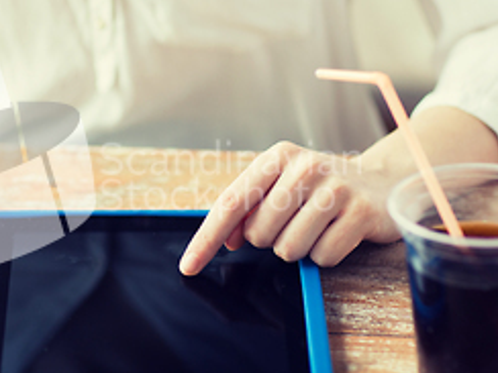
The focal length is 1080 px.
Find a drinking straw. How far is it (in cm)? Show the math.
Pixel: (407, 137)
Opposite edges: (358, 72), (464, 235)
Apparent size = √((464 − 358)² + (235 − 72)²) = 194 px
Actual size ≈ 10.1 cm
Distance from the camera = focal length × actual size / apparent size = 1080 × 10.1 / 194 = 56.2 cm
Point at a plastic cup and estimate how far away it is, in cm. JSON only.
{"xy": [480, 280], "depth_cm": 51.4}
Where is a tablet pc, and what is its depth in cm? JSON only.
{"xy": [135, 335], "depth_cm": 59.2}
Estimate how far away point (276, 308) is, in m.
0.609
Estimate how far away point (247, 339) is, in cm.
58.6
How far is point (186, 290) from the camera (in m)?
0.632
